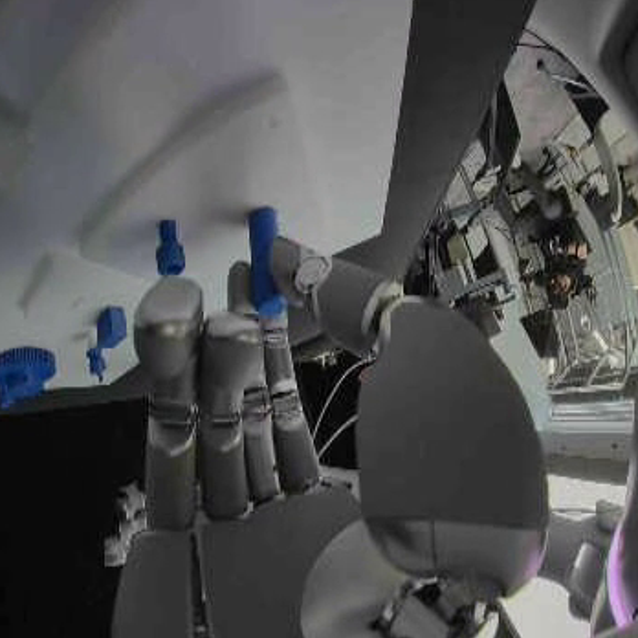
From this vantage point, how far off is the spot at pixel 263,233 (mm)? The camera is 123 millimeters from the spot at pixel 263,233.
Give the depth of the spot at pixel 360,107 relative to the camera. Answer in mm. That's 99 millimeters.
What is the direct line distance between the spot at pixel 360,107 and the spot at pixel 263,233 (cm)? roughly 6.9 centimeters
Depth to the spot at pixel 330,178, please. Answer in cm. That's 13.8 centimeters.
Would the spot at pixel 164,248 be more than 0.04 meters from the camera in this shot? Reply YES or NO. YES
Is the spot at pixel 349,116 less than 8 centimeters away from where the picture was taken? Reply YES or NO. NO
